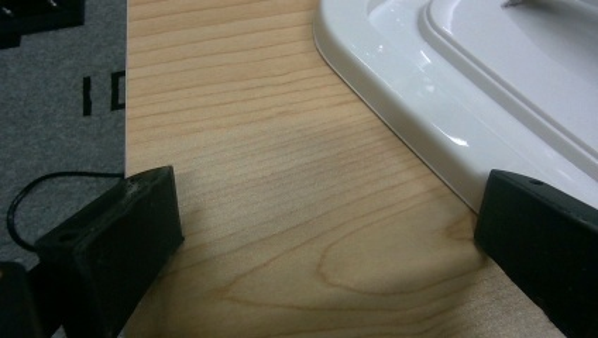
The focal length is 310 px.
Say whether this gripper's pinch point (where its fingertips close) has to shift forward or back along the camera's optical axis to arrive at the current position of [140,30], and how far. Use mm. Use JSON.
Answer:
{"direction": "forward", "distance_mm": 22}

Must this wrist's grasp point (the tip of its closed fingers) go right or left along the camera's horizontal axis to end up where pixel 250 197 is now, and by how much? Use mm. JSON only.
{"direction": "left", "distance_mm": 26}

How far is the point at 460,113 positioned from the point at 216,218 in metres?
0.088

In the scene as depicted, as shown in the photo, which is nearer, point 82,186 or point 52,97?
point 82,186

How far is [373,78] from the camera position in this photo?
0.358ft

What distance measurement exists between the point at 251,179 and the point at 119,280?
0.053 meters

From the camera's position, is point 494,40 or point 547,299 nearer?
point 547,299

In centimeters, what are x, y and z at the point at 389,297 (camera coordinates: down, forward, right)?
(3.8, 9.0, 2.7)

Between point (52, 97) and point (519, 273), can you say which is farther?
point (52, 97)

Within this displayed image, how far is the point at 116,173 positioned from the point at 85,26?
0.556 meters

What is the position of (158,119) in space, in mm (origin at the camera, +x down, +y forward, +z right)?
(-19, 116, -54)

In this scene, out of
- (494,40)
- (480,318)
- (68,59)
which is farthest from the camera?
(68,59)

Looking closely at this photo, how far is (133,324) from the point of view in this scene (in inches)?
3.41

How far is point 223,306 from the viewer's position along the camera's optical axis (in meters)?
0.089

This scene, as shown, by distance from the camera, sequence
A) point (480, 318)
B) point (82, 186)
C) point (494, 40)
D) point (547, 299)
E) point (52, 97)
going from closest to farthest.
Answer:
1. point (547, 299)
2. point (480, 318)
3. point (494, 40)
4. point (82, 186)
5. point (52, 97)

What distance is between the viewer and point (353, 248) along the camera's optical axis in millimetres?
96

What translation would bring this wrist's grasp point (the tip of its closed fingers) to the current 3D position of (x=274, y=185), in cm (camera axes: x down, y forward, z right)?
(-0.2, -0.8, -1.8)

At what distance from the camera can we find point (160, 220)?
0.075 m

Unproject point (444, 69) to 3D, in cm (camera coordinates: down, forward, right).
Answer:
(-4.0, 12.1, 5.8)

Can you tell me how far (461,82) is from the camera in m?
0.119

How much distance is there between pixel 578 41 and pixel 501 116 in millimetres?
54

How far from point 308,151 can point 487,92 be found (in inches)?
2.88

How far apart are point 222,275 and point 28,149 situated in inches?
37.41

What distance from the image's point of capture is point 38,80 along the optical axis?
861 millimetres

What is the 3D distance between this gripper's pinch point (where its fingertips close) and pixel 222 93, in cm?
5.5

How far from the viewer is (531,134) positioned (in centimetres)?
11.0

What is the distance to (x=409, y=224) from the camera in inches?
3.92
